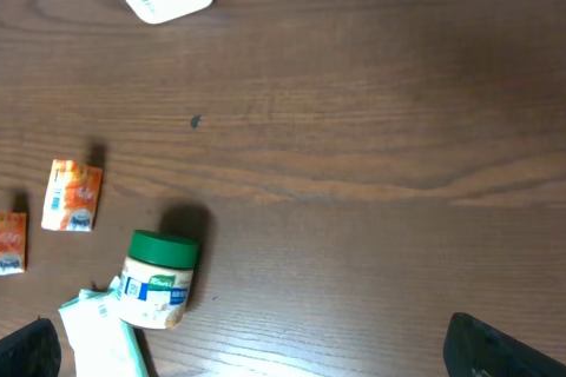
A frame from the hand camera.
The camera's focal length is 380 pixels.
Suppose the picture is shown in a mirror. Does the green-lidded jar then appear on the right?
yes

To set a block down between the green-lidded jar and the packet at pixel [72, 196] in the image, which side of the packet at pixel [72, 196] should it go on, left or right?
right

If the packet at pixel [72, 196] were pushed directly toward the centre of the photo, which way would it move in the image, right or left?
right

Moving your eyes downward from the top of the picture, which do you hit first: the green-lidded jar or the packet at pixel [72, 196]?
the packet

